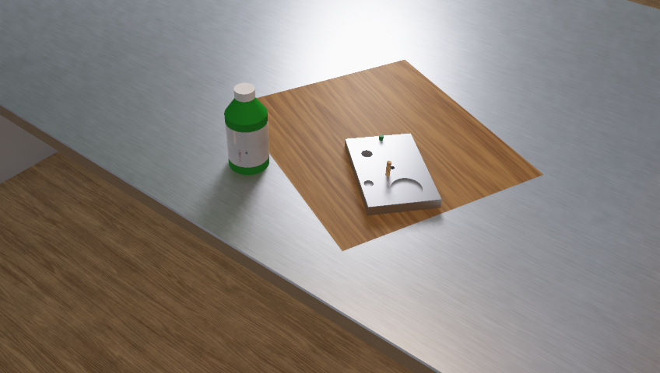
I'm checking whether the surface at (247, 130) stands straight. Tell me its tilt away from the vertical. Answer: 0 degrees
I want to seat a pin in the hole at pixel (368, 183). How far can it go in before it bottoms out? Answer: 0.4 cm
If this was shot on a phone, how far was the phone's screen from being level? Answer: 49 degrees
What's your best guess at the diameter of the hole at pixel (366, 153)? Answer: 1.8 cm
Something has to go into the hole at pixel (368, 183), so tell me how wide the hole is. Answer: 1.5 cm
